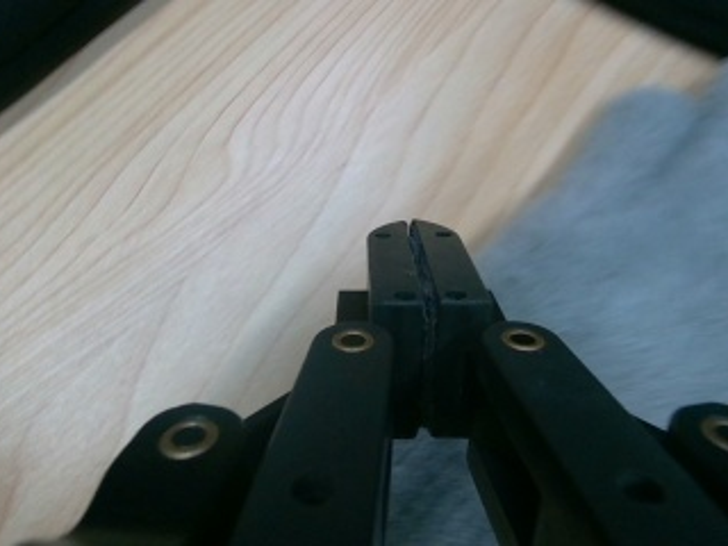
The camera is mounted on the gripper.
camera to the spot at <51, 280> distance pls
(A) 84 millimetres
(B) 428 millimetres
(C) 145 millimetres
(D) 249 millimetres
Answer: C
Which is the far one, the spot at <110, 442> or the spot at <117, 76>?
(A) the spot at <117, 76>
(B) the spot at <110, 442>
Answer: A
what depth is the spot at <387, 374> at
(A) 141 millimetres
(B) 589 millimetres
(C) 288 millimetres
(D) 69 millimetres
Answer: D
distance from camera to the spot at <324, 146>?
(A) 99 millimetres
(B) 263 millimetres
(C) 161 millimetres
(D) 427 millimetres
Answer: C
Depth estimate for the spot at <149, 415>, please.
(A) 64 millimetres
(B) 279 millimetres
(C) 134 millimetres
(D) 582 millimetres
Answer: C
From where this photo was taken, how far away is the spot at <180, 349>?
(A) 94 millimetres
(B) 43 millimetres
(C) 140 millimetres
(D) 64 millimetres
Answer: C
